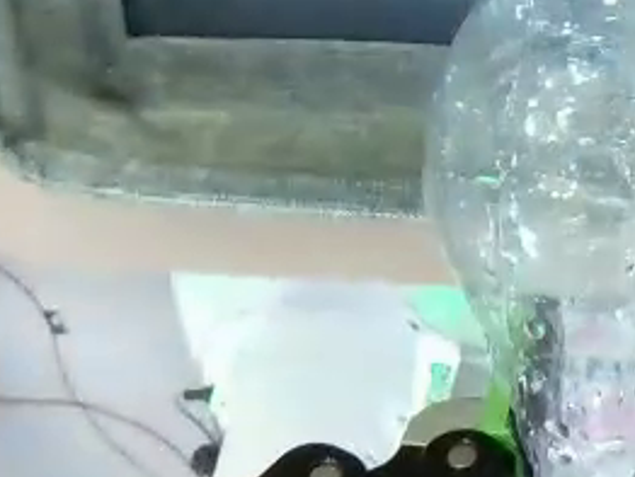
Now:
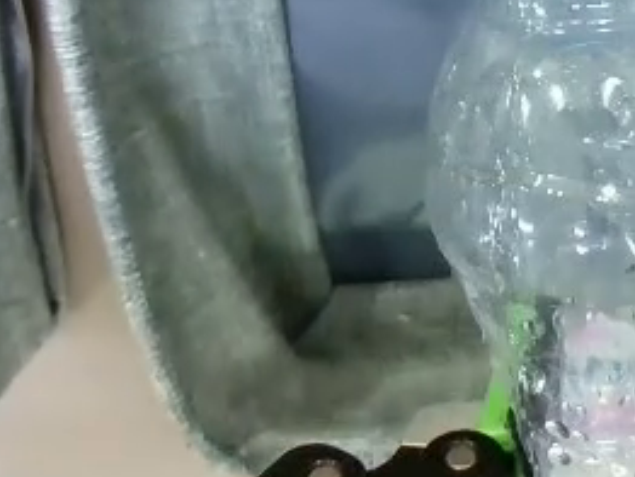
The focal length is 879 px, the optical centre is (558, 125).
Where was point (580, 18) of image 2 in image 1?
moved
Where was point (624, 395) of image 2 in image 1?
moved
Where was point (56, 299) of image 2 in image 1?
out of view
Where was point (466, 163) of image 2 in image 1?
moved
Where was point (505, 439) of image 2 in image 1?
on the gripper
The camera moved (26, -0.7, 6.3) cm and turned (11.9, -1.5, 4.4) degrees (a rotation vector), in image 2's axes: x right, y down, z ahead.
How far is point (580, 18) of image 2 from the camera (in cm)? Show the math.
Match in image 1: it moved, so can't triangulate
Depth by eye ≈ 9.6 cm
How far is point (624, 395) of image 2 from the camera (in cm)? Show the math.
Match in image 1: it moved, so can't triangulate
Depth by eye ≈ 10.2 cm
